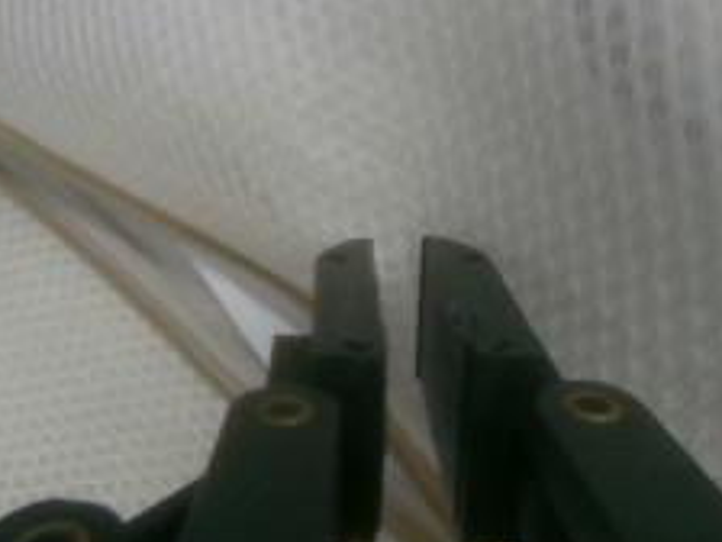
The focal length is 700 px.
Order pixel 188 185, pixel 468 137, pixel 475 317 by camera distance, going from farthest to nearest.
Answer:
pixel 188 185, pixel 468 137, pixel 475 317

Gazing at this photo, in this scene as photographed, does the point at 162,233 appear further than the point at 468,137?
Yes

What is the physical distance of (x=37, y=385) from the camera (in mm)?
156

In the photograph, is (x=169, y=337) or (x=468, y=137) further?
(x=169, y=337)

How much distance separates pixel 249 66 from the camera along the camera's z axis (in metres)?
0.13

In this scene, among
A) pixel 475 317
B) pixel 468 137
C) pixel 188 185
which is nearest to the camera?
pixel 475 317

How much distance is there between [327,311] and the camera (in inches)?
3.27

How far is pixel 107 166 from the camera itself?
0.504 ft

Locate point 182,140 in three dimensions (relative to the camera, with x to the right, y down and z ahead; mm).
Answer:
(-36, -26, 138)

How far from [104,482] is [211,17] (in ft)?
0.31

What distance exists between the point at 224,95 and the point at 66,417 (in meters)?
0.08

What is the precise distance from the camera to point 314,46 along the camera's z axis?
121 mm

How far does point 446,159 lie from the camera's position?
114mm

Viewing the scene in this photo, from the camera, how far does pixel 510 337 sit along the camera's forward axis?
0.08 m

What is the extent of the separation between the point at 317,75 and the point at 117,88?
49 mm

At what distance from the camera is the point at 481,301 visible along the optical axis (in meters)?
0.09

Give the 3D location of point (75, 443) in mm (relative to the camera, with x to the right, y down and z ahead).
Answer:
(-61, 37, 148)

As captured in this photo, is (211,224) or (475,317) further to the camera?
(211,224)

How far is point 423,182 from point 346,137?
16 mm

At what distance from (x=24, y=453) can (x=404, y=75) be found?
0.370ft

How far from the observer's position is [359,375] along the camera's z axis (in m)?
0.07

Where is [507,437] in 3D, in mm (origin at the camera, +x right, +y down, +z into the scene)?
(15, 17, 75)

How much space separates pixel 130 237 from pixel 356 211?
62mm
